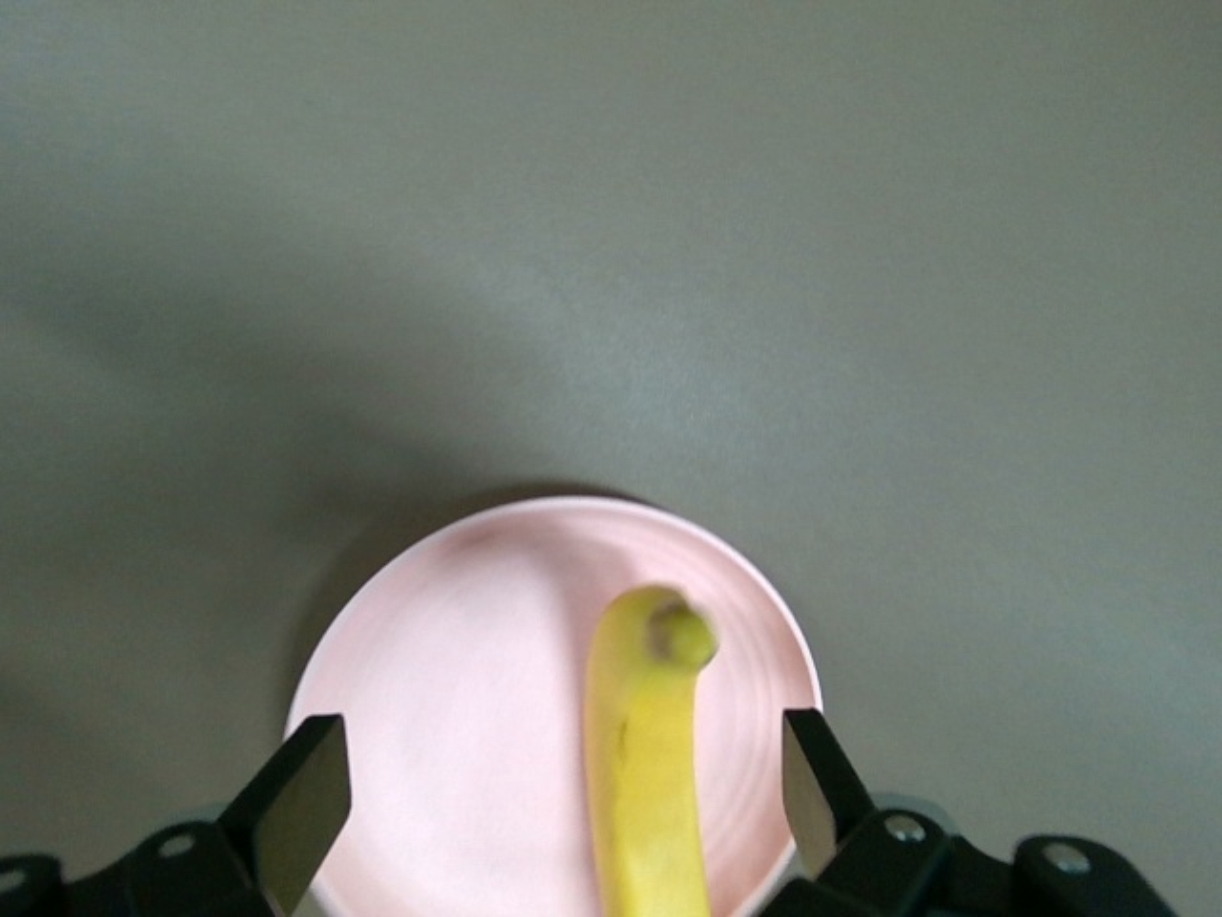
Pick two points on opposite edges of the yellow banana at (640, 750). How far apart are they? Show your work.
Physical size ≈ 3.7 cm
Opposite edges: (586, 749), (696, 752)
Size in pixels = sqrt((696 - 586)^2 + (752 - 749)^2) = 110 px
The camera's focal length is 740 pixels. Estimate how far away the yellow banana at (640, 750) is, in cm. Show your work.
Distance = focal length * physical size / size in pixels = 740 * 3.7 / 110 = 24.9 cm
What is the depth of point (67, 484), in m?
0.252
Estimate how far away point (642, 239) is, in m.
0.273
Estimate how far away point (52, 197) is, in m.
0.241
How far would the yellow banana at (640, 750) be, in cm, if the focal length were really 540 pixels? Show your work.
Distance = focal length * physical size / size in pixels = 540 * 3.7 / 110 = 18.2 cm
